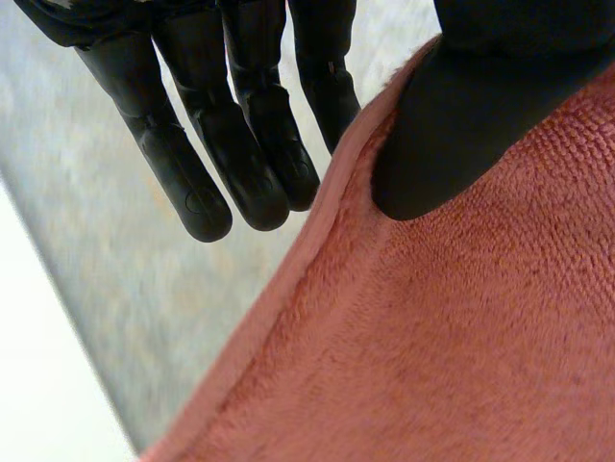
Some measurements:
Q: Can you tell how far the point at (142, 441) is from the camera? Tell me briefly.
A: The point at (142, 441) appears at a camera distance of 605 mm.
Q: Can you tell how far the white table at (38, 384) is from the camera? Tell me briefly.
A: The white table at (38, 384) appears at a camera distance of 584 mm.
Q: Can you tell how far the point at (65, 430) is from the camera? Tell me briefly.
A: The point at (65, 430) appears at a camera distance of 569 mm.
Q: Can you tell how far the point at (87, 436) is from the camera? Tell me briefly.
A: The point at (87, 436) appears at a camera distance of 570 mm.
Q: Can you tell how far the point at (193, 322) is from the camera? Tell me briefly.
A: The point at (193, 322) appears at a camera distance of 641 mm.
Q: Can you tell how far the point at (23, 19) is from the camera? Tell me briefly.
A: The point at (23, 19) appears at a camera distance of 711 mm.
